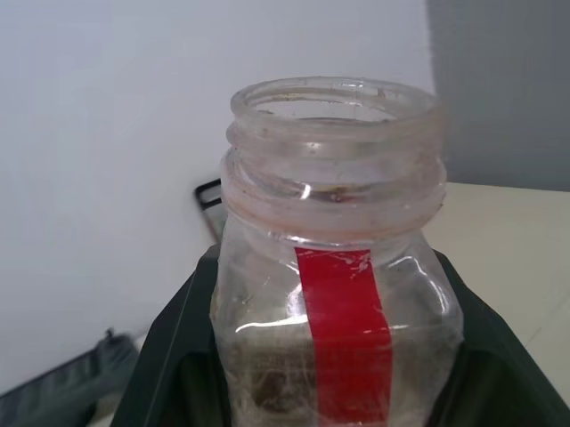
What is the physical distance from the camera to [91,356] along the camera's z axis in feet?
1.332

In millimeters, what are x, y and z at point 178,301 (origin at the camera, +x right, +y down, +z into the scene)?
(-22, 17, 70)

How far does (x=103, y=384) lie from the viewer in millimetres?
361

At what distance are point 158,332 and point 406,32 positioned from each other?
844mm

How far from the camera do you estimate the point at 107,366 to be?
1.252ft

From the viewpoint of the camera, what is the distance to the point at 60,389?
1.223ft

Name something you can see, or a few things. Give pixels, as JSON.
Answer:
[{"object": "bottle", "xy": [334, 294]}]

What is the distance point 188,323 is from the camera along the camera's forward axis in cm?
6.3

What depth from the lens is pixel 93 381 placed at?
36.8 cm

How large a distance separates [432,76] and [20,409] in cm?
89.5

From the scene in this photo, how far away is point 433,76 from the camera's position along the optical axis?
776 millimetres

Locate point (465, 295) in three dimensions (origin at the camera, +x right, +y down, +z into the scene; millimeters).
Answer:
(37, 17, 72)

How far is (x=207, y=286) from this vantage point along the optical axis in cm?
6.9

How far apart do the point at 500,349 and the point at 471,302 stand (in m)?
0.011
